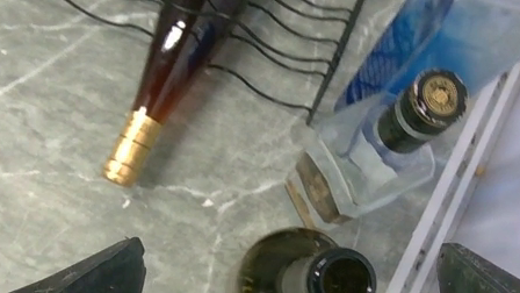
Vertical direction of the blue bottle seen at (474, 19) from the dark wine bottle seen at (303, 286) in the frame: up
With respect to the fingertips, the blue bottle seen at (474, 19) shows up on the right side of the frame.
Which way the blue bottle seen at (474, 19) moves to reach the dark wine bottle seen at (303, 286), left or right in the image: left.
